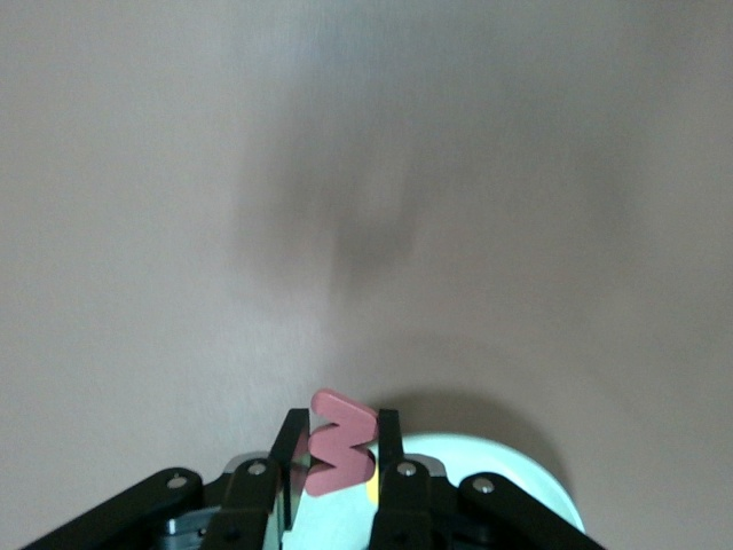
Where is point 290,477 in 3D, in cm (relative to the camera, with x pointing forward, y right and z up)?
(12.5, -2.3, -5.6)

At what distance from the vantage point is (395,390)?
258 millimetres

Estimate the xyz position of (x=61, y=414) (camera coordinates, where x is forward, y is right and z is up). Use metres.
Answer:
(0.244, -0.171, -0.074)

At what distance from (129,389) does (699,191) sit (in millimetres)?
342

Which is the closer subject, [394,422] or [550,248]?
[394,422]

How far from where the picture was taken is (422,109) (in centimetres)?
23.1

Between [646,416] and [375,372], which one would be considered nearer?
[375,372]

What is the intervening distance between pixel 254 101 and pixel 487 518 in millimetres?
208

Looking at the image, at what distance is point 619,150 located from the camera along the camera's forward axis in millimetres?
245

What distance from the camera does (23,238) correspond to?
0.740ft

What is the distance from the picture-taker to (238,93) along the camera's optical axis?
0.728ft

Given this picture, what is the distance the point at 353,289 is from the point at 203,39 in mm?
146

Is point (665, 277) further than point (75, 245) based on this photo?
Yes

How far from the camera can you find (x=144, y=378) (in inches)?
9.62

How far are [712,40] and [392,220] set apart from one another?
0.652ft

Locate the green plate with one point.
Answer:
[510, 472]

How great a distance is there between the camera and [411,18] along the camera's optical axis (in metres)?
0.223

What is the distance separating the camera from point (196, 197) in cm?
22.9
